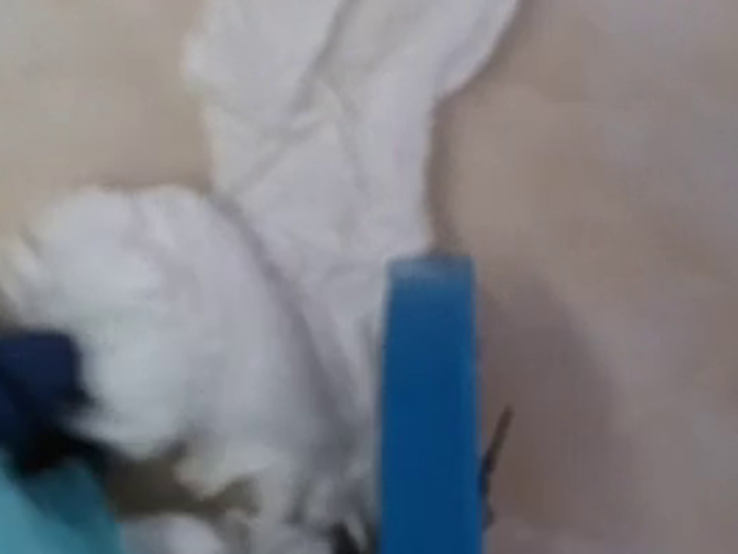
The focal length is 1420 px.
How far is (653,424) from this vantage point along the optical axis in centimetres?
19.6

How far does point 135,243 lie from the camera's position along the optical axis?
0.159 metres

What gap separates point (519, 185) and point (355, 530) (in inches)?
2.09

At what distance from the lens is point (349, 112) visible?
7.02 inches

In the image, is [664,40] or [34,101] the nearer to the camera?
[34,101]

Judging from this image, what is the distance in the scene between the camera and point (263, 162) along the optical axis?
0.175 meters

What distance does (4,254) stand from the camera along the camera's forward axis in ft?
0.540

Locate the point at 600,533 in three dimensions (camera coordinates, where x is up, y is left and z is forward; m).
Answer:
(-0.035, -0.032, 0.192)

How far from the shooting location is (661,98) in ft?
0.649

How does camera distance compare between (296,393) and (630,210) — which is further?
(630,210)

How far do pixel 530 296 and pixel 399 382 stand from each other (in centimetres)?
6.8

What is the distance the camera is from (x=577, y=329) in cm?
19.2

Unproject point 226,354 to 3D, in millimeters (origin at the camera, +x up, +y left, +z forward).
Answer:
(-9, 16, 162)

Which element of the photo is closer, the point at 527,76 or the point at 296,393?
the point at 296,393

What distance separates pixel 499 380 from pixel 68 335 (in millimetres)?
59

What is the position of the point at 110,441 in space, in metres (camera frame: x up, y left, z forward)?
(-0.019, 0.030, 0.160)

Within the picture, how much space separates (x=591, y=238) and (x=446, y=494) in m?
0.085

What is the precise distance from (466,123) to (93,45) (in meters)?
0.050

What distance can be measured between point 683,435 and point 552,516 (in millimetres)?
23

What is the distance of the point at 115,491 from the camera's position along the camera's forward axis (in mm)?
166

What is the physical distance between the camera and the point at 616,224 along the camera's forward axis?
0.195 m
